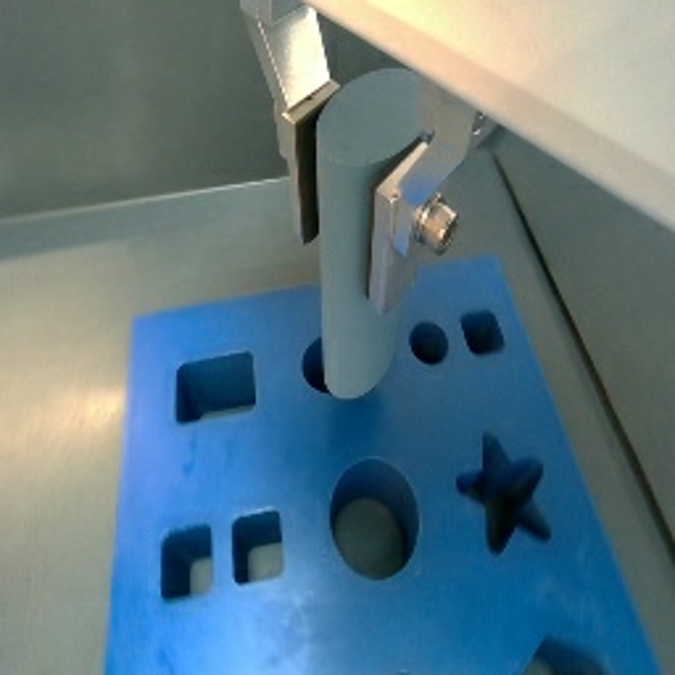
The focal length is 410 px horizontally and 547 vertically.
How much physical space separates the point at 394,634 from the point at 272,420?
9.5 cm

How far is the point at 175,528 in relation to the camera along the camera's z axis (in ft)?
0.64

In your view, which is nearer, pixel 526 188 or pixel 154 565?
pixel 154 565

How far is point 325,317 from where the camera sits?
6.76 inches

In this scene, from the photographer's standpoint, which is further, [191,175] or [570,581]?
[191,175]

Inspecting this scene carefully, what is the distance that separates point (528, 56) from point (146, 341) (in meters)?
0.23

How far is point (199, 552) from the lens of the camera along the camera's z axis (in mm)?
215

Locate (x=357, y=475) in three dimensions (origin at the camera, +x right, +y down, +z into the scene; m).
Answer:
(0.015, 0.055, 0.219)

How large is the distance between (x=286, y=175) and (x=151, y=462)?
0.23 m

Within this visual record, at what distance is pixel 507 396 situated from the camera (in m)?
0.22

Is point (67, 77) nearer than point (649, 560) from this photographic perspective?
No

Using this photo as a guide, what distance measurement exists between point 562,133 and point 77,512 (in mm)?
279

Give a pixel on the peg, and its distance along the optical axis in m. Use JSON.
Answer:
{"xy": [367, 225], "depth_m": 0.132}

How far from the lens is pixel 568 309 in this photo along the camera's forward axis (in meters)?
0.31

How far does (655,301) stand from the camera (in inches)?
10.16

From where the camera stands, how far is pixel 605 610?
18.0cm

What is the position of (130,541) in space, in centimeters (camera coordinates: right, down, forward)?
(-9.3, 7.2, 19.1)

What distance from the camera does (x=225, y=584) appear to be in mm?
184
